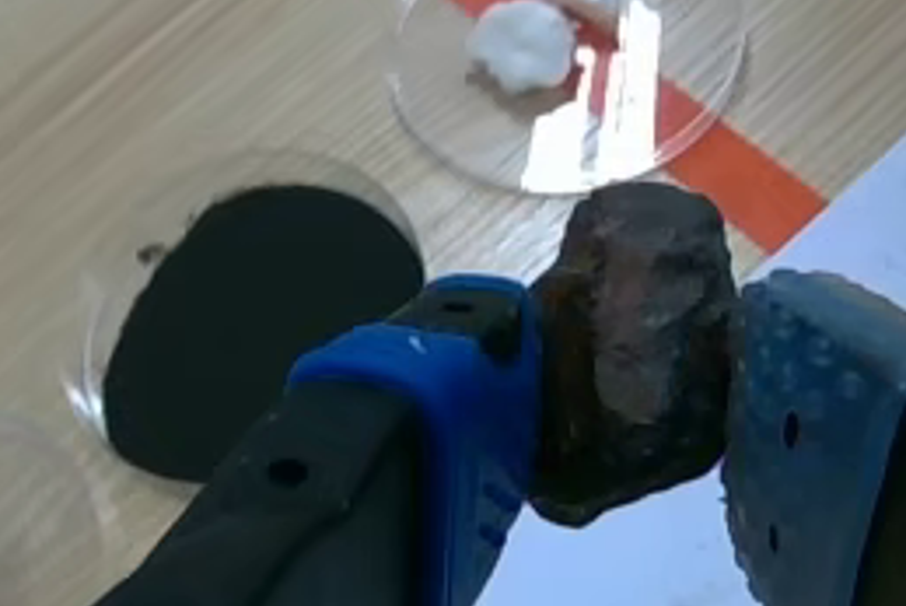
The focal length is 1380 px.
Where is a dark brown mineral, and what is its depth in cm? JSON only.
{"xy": [641, 288], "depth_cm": 13.1}
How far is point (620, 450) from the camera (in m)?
0.137
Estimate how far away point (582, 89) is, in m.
0.342
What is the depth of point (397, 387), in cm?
11.6
